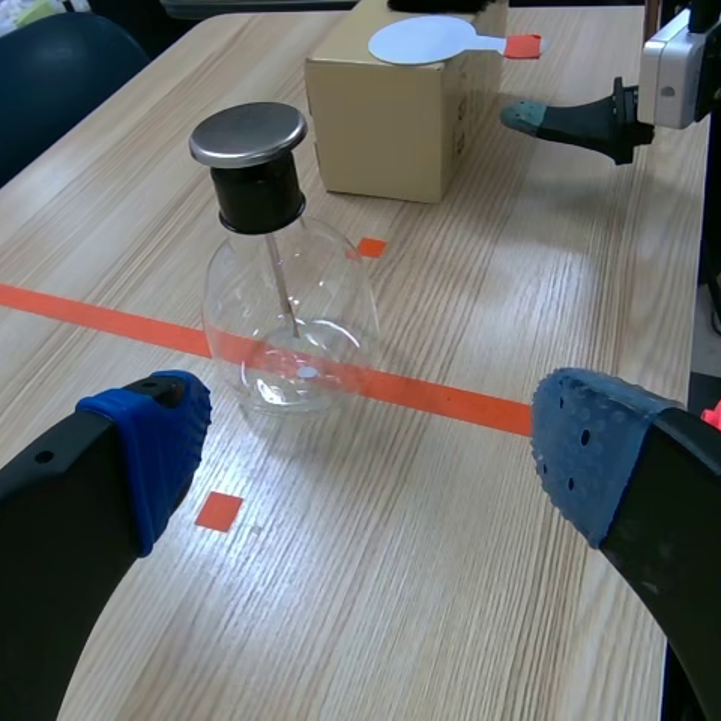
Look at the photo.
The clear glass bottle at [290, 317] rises 6.1 inches from the work surface.
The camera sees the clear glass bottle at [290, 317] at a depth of 11.2 inches.
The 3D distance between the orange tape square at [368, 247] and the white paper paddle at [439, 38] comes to 5.6 inches.
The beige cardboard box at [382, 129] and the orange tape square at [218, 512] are 11.1 inches apart.
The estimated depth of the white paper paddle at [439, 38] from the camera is 15.0 inches.
